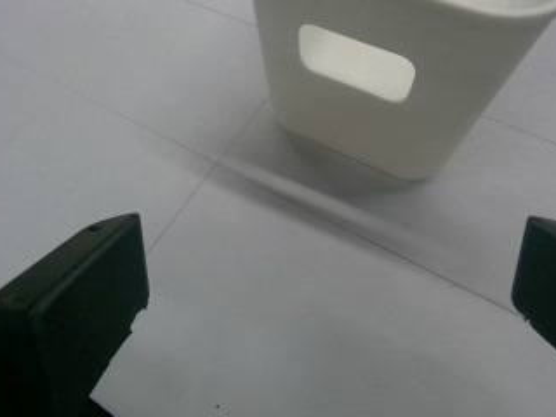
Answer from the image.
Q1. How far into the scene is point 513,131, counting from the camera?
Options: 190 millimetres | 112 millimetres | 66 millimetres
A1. 190 millimetres

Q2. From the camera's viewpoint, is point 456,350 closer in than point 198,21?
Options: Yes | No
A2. Yes

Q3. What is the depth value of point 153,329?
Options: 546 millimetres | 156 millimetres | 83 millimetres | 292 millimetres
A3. 156 millimetres

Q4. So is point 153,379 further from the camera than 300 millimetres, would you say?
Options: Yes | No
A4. No

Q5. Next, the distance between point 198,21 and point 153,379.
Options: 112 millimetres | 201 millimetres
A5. 201 millimetres

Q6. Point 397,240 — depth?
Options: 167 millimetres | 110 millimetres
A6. 167 millimetres

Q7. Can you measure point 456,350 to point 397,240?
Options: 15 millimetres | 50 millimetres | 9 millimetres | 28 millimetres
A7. 50 millimetres

